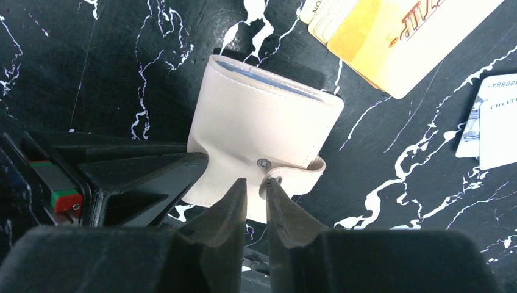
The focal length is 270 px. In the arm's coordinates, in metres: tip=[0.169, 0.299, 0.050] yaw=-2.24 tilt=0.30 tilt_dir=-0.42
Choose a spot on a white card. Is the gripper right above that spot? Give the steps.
White card: at (494, 122)
Where the gripper would land: (257, 163)
Offset right in the picture: about 0.137 m
Offset up in the picture: about 0.027 m
Picture right, in the arm's axes = (cos(yaw), sin(yaw)) = (cos(-2.24), sin(-2.24)) = (-0.620, -0.784)
Picture up, in the arm's axes = (-sin(yaw), cos(yaw)) = (0.784, -0.620)
Move = offset right * picture right + offset up * picture up = 0.137 * (-0.620, -0.784) + 0.027 * (0.784, -0.620) = (-0.064, -0.124) m
Goal = tip + move = (0.169, 0.299) + (-0.064, -0.124) = (0.105, 0.175) m
Distance to move = sqrt((-0.064)^2 + (-0.124)^2) = 0.140 m
Lined up (within 0.02 m)? 0.140 >= 0.02, so no
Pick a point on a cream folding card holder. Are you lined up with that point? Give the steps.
Cream folding card holder: at (262, 128)
Where the gripper would land: (257, 163)
Offset right in the picture: about 0.002 m
Offset up in the picture: about 0.026 m
Picture right, in the arm's axes = (cos(yaw), sin(yaw)) = (cos(-2.24), sin(-2.24)) = (-0.620, -0.784)
Picture up, in the arm's axes = (-sin(yaw), cos(yaw)) = (0.784, -0.620)
Move = offset right * picture right + offset up * picture up = 0.002 * (-0.620, -0.784) + 0.026 * (0.784, -0.620) = (0.019, -0.018) m
Goal = tip + move = (0.169, 0.299) + (0.019, -0.018) = (0.188, 0.281) m
Distance to move = sqrt(0.019^2 + (-0.018)^2) = 0.026 m
Lined up (within 0.02 m)? 0.026 >= 0.02, so no
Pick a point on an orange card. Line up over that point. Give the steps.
Orange card: at (356, 33)
Where the gripper would land: (257, 163)
Offset right in the picture: about 0.048 m
Offset up in the picture: about 0.075 m
Picture right, in the arm's axes = (cos(yaw), sin(yaw)) = (cos(-2.24), sin(-2.24)) = (-0.620, -0.784)
Picture up, in the arm's axes = (-sin(yaw), cos(yaw)) = (0.784, -0.620)
Move = offset right * picture right + offset up * picture up = 0.048 * (-0.620, -0.784) + 0.075 * (0.784, -0.620) = (0.029, -0.084) m
Goal = tip + move = (0.169, 0.299) + (0.029, -0.084) = (0.198, 0.215) m
Distance to move = sqrt(0.029^2 + (-0.084)^2) = 0.089 m
Already lined up (within 0.02 m)? 0.089 >= 0.02, so no
